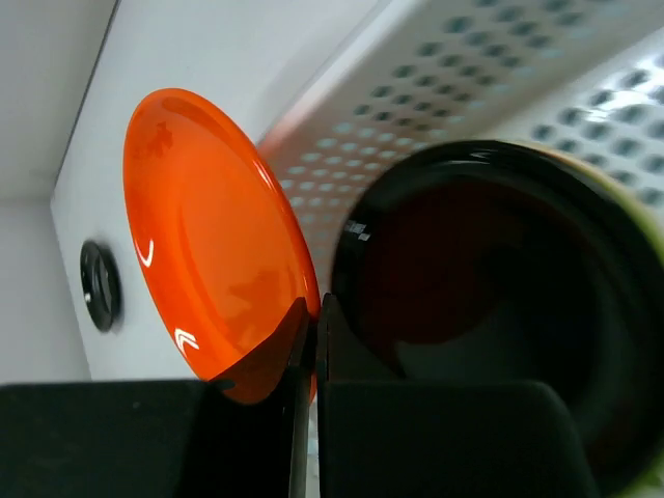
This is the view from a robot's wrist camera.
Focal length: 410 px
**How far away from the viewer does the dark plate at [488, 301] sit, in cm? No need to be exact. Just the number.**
16

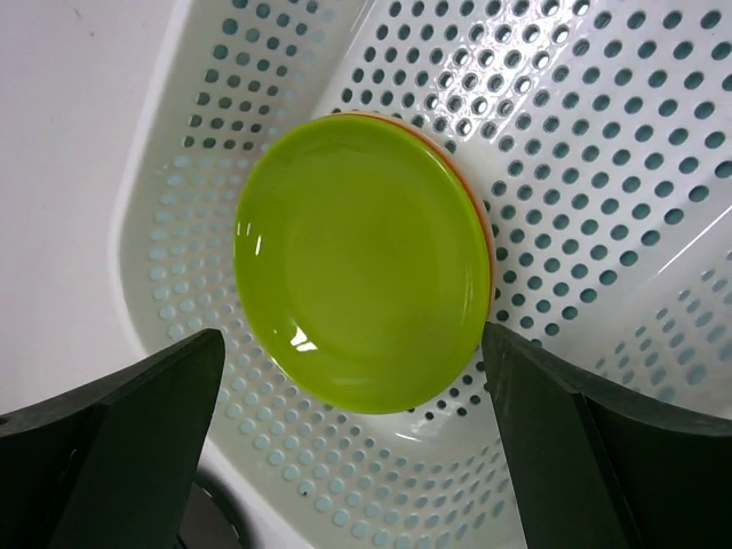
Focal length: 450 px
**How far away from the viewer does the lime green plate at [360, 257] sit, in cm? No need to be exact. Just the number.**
23

